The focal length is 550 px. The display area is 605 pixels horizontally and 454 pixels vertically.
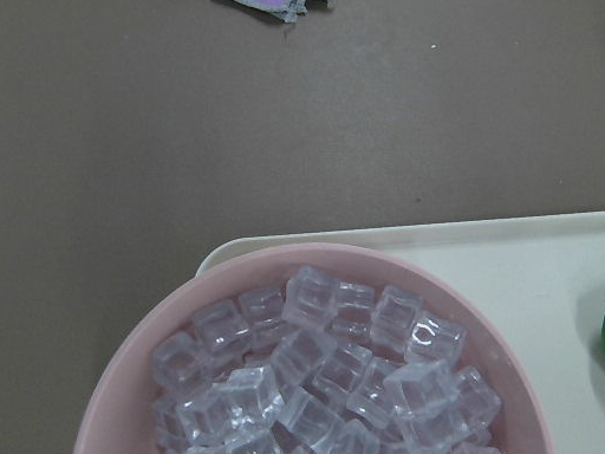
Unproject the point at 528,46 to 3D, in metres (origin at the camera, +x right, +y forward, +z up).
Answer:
(0.168, 0.402, 0.134)

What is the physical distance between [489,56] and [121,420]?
34.1 centimetres

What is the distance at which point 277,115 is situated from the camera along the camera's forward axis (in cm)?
38.8

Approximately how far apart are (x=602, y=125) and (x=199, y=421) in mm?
331

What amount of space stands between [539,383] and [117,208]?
11.42 inches

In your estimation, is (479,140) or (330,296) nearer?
(330,296)

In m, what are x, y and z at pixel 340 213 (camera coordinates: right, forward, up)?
(0.026, 0.364, 0.009)

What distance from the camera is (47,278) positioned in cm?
35.4

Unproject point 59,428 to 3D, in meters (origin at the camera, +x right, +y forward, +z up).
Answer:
(-0.142, 0.324, -0.118)

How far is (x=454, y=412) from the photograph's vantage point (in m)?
0.247

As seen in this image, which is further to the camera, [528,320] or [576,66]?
[576,66]

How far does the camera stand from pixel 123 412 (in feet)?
0.821

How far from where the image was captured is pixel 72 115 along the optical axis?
1.283ft

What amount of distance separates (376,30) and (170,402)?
0.974 feet

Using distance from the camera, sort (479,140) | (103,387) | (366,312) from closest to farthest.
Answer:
(103,387), (366,312), (479,140)

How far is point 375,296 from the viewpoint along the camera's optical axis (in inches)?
10.51

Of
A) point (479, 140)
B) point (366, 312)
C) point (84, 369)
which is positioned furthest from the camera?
point (479, 140)

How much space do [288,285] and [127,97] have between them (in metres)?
0.209

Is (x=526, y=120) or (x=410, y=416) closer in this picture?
(x=410, y=416)

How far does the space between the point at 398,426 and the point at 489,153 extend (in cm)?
20.9

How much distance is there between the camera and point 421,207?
0.363 metres

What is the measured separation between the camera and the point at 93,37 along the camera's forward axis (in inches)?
16.19

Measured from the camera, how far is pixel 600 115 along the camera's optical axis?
1.255 feet
